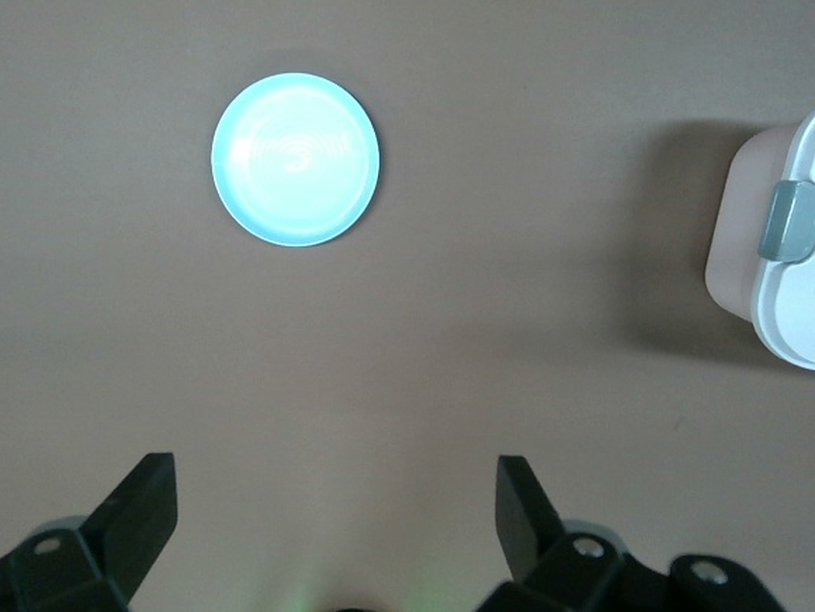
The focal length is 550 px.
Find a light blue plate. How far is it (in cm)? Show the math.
Location: (295, 141)
Edges: (295, 73), (295, 245)
Size in the image = 245 - 73 = 172 px
True size ~ 18.5 cm
Depth = focal length * true size / size in the image = 550 * 18.5 / 172 = 59.2 cm
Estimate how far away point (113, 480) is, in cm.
69.6
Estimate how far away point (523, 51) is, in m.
0.574
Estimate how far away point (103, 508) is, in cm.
11.9
